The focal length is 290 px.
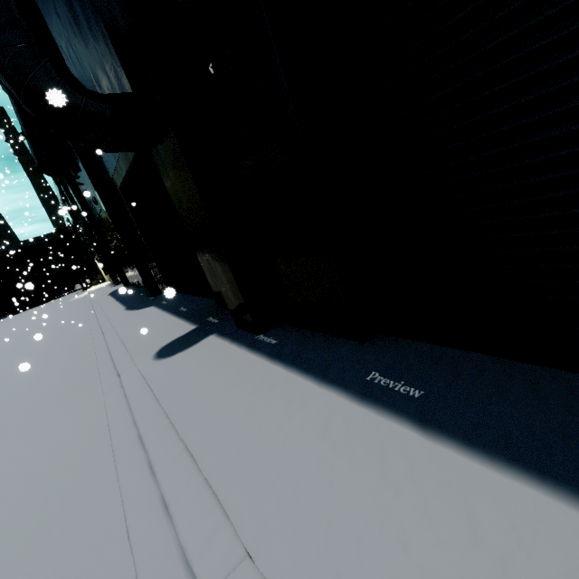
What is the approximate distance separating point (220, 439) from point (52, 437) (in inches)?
155

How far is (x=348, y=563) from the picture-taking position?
1.77m

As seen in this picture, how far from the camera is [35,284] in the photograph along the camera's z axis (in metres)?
41.0

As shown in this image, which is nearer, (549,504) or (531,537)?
(531,537)

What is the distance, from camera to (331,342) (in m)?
4.27

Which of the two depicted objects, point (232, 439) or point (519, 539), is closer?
point (519, 539)

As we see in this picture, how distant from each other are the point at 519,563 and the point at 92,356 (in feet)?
33.2

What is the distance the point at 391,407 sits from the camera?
2770mm

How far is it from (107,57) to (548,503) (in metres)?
9.49

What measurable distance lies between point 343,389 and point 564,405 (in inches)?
72.2

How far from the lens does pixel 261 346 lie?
16.1 ft

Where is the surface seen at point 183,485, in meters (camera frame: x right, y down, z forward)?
(-1.00, 1.83, 2.71)

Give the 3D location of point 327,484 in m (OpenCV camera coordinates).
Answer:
(0.30, 1.53, 2.28)

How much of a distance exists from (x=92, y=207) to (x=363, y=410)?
2205cm

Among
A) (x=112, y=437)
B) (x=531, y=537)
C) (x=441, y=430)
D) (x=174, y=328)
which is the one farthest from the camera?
(x=174, y=328)

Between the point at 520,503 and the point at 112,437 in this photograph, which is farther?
the point at 112,437

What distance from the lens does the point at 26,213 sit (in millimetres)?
13117

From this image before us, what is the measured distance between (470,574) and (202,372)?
402cm

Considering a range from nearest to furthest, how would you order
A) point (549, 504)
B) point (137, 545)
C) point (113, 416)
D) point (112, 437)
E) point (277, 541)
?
point (549, 504) < point (277, 541) < point (137, 545) < point (112, 437) < point (113, 416)

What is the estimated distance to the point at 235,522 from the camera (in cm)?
225

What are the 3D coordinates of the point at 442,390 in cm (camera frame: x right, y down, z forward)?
(146, 96, 275)

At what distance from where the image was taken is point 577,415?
2.13m

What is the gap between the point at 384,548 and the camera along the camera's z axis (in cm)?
178
